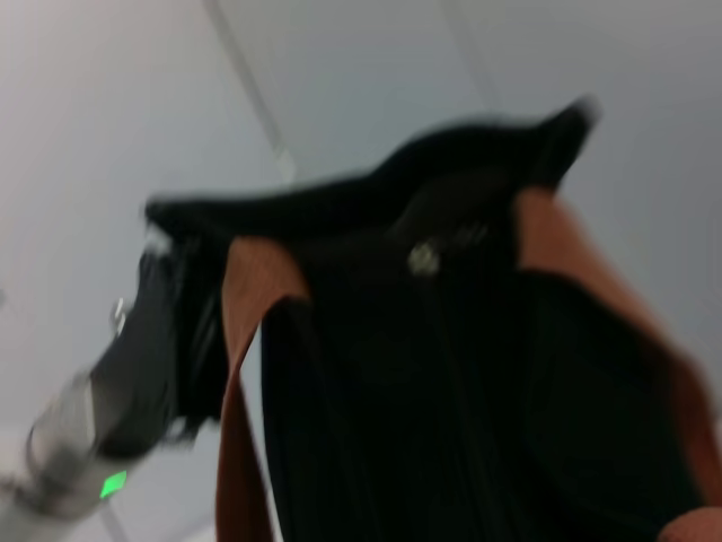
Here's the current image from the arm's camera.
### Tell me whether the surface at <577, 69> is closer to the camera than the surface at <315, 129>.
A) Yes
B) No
A

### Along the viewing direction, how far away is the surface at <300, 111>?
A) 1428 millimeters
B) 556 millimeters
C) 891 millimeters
C

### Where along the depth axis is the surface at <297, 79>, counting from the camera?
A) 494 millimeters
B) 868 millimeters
B

